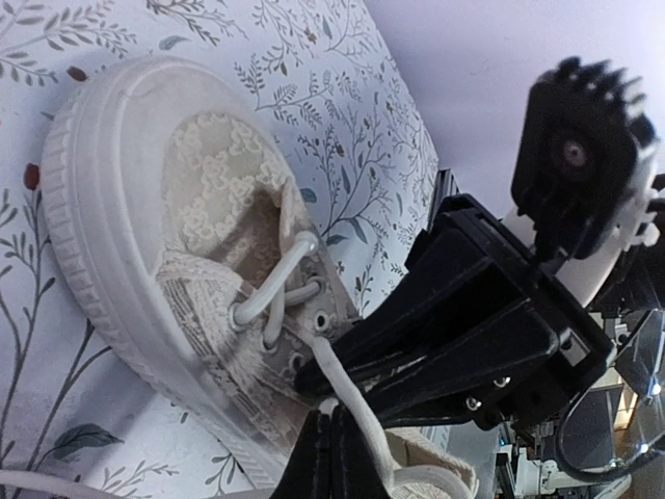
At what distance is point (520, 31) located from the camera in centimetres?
44.3

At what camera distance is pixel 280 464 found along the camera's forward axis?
0.110m

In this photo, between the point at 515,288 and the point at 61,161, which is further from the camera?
the point at 515,288

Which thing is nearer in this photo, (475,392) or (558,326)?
(558,326)

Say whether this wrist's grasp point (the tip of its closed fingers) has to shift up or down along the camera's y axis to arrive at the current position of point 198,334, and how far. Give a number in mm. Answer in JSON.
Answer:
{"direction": "up", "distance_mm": 28}

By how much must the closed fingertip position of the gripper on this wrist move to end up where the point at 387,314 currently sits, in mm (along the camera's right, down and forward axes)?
(18, -29, 19)

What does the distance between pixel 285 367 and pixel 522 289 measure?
85mm

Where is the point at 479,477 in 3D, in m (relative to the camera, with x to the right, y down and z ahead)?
(0.254, 0.394, 0.474)

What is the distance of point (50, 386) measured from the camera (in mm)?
84

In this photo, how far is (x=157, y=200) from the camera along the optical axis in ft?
0.274

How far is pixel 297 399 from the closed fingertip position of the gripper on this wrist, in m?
0.016

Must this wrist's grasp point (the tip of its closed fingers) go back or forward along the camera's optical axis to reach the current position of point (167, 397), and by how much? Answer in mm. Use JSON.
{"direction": "forward", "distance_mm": 21}

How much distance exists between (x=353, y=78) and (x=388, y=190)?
12.5cm

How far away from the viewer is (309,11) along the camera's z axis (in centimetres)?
29.5

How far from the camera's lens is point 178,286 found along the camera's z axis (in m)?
0.087

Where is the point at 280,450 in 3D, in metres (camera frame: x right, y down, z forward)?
(-0.016, 0.069, 0.104)

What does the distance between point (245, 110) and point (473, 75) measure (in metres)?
0.541

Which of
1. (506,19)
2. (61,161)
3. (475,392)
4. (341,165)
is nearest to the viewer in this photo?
(61,161)

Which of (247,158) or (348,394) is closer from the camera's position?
(348,394)

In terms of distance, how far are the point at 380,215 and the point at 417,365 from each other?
0.229 m

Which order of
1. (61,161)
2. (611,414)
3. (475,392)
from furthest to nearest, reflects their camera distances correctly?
1. (611,414)
2. (475,392)
3. (61,161)

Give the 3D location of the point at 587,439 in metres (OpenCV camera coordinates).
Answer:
(2.419, 1.819, 2.360)

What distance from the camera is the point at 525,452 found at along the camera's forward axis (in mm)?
790

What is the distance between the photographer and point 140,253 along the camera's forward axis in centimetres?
8.2

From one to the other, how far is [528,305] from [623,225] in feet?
0.143

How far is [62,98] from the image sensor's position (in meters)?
0.103

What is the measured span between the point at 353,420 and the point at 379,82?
1.373 feet
